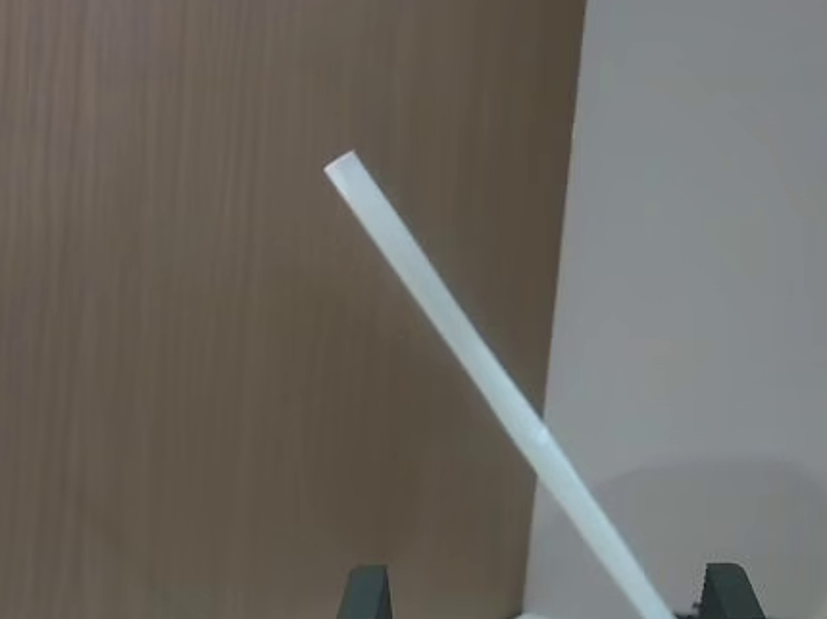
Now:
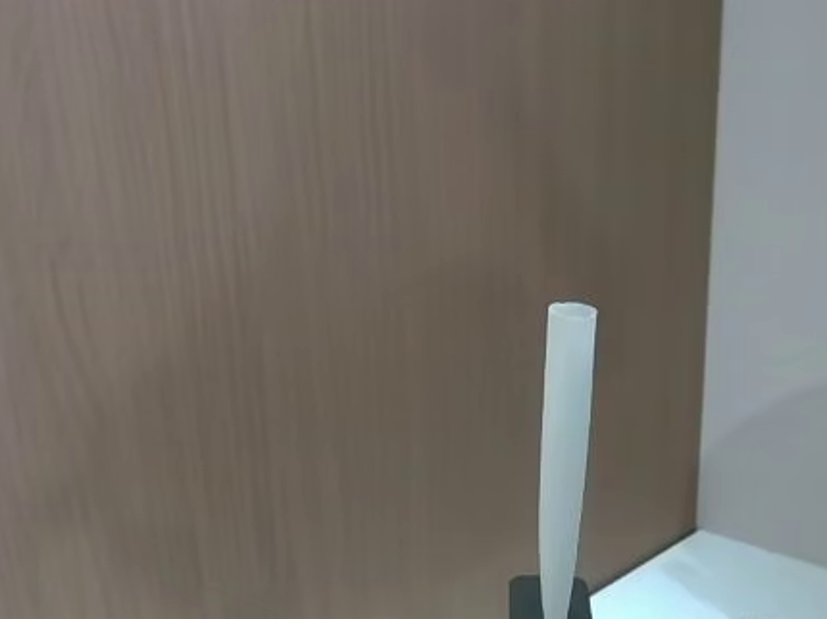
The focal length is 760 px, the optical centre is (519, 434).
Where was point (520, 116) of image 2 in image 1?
[388, 152]
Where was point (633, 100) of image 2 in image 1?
[493, 171]
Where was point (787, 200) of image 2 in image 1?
[625, 289]
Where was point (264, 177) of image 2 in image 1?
[113, 129]
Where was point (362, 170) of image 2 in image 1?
[223, 155]
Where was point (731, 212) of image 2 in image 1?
[573, 297]
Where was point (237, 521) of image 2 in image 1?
[14, 513]
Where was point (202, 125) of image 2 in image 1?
[50, 52]
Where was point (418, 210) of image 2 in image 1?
[276, 213]
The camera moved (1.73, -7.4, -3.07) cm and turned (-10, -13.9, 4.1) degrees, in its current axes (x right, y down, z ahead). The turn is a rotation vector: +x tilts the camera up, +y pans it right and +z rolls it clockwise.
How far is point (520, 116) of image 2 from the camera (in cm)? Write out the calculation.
Match in image 1: (388, 152)
Lens distortion: small
Corrected for the turn = (388, 152) rotated by (10, 13.9, -4.1) degrees = (545, -1)
Parallax in y = -1 - 116 = -117 px
Pixels from centre = -1 - 434 = -435 px
Depth = (focal length * move down - pixels from centre * move ahead) / parallax = (760 * (-7.4) - (-435) * (-3.07)) / (-117) = (-5624 - 1335.45) / (-117) = -6959.45 / (-117) = 59.5 cm
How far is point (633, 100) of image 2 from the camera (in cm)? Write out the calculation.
Match in image 1: (493, 171)
Lens distortion: small
Corrected for the turn = (493, 171) rotated by (10, 13.9, -4.1) degrees = (660, 0)
Parallax in y = 0 - 100 = -100 px
Pixels from centre = 0 - 434 = -434 px
Depth = (focal length * move down - pixels from centre * move ahead) / parallax = (760 * (-7.4) - (-434) * (-3.07)) / (-100) = (-5624 - 1332.38) / (-100) = -6956.38 / (-100) = 69.6 cm
